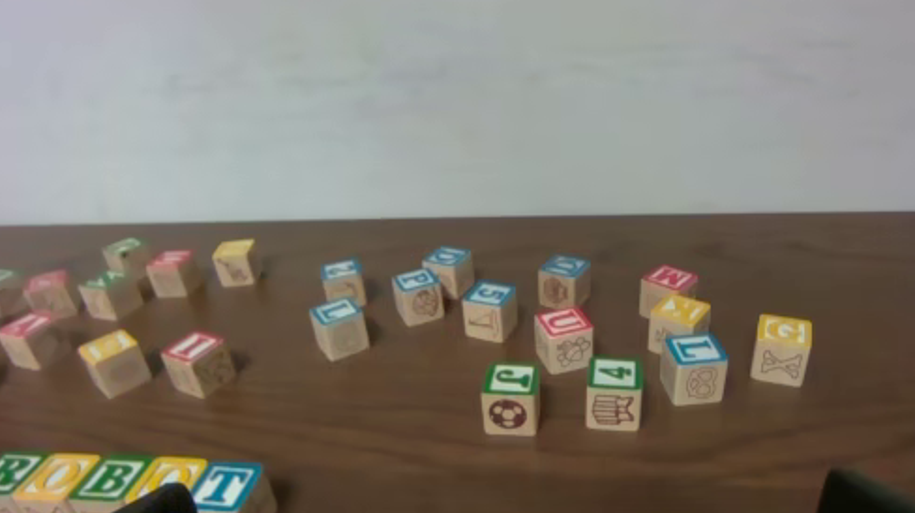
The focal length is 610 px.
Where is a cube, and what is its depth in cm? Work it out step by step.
Pixel: (510, 397)
Endpoints: (510, 364), (510, 435)
Apparent span = 435 - 364 = 71 px
Physical span ≈ 4.1 cm
Distance = focal length * physical span / apparent span = 610 * 4.1 / 71 = 35.2 cm
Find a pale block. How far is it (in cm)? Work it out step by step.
Pixel: (786, 334)
Endpoints: (777, 381), (788, 317)
Apparent span = sqrt((788 - 777)^2 + (381 - 317)^2) = 65 px
Physical span ≈ 4.0 cm
Distance = focal length * physical span / apparent span = 610 * 4.0 / 65 = 37.5 cm
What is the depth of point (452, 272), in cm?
47.5
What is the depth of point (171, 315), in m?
0.50
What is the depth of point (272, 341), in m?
0.45
